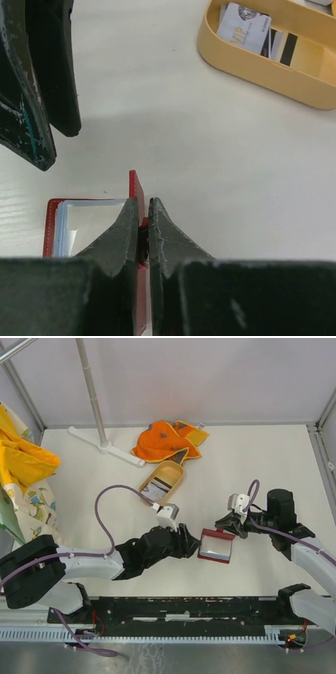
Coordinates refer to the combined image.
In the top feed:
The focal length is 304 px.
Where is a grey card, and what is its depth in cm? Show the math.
Pixel: (242, 27)
Opposite edges: (222, 19), (266, 36)
Apparent size = √((266 − 222)² + (36 − 19)²) = 47 px
True size ≈ 5.5 cm
Distance = focal length × true size ÷ apparent size = 304 × 5.5 ÷ 47 = 35.6 cm
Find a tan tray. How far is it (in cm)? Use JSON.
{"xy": [335, 94], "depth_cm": 31.1}
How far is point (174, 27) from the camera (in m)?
0.36
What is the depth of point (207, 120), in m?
0.32
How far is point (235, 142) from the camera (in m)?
0.31
